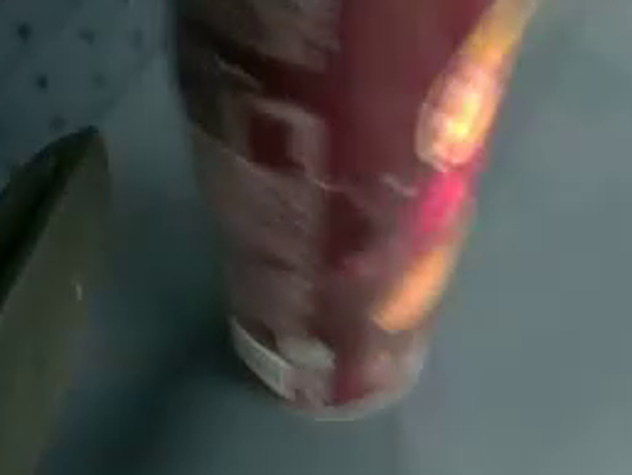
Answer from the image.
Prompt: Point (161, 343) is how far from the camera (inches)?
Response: 11.3 in

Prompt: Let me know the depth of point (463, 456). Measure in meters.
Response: 0.264 m

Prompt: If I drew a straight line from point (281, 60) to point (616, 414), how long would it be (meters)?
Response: 0.199 m

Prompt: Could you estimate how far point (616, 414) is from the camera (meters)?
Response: 0.269 m

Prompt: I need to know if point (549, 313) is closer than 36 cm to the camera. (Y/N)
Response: Y

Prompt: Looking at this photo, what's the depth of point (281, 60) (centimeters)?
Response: 12.5 cm

